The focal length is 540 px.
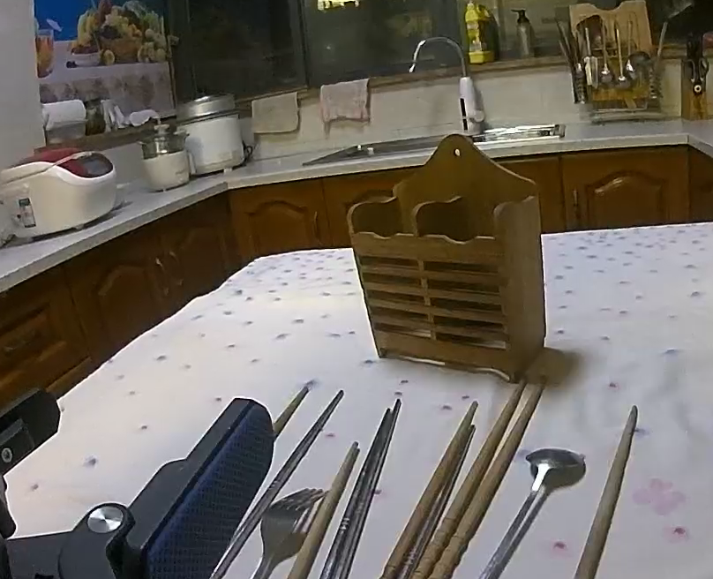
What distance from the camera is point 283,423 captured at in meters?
0.411

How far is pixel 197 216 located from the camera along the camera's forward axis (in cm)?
161.6

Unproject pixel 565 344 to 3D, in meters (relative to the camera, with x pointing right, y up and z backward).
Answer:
(0.173, -0.048, -0.432)

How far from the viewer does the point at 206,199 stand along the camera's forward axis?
1653mm

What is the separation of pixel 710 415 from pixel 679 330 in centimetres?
12.9

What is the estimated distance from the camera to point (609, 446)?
30.0 centimetres

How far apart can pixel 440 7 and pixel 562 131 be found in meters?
0.801

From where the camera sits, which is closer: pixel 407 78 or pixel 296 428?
pixel 296 428

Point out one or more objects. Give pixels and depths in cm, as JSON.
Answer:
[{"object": "wooden utensil holder", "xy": [448, 272], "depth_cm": 40.5}, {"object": "metal spoon", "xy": [506, 550], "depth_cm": 24.8}, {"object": "metal fork", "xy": [268, 560], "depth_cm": 27.7}]

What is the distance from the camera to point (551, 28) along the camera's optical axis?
5.776 feet

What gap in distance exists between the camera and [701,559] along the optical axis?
0.648ft

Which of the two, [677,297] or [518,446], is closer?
[518,446]

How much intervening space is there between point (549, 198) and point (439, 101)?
72.4cm

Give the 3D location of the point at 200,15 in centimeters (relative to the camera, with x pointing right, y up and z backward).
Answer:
(-82.3, 127.4, -233.2)

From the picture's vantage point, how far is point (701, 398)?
0.309 metres

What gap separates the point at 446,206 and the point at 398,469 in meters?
0.209

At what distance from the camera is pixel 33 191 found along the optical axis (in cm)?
122.7

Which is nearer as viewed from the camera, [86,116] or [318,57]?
[86,116]
